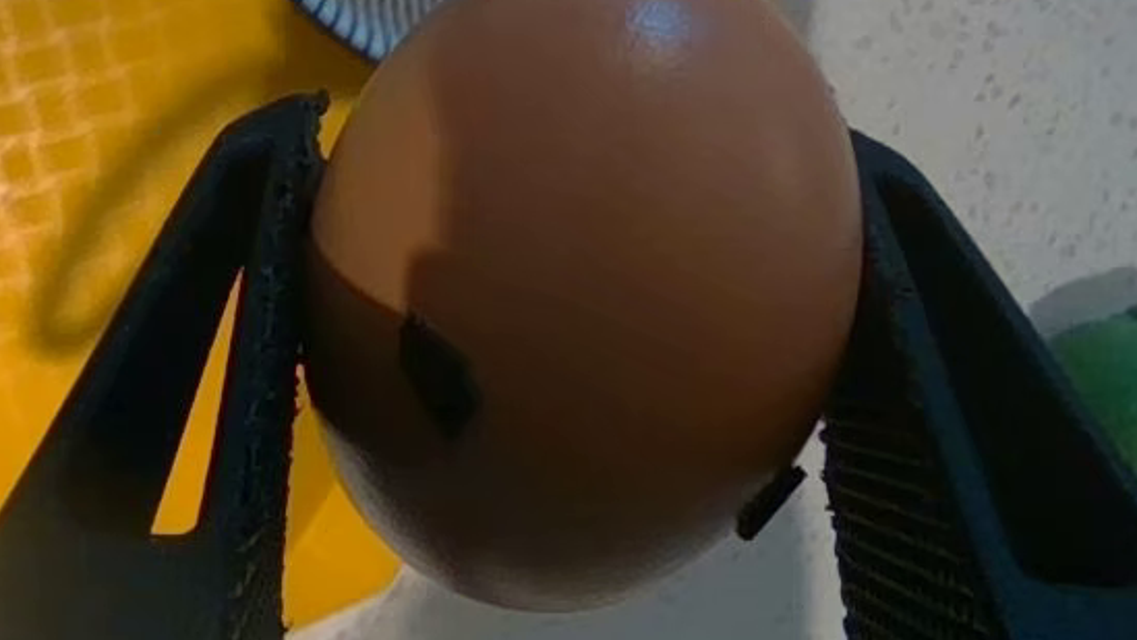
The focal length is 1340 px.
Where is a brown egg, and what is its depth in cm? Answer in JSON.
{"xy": [587, 199], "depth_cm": 9.1}
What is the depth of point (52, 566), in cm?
7.8
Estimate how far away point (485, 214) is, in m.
0.092
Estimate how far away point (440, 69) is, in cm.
9.7
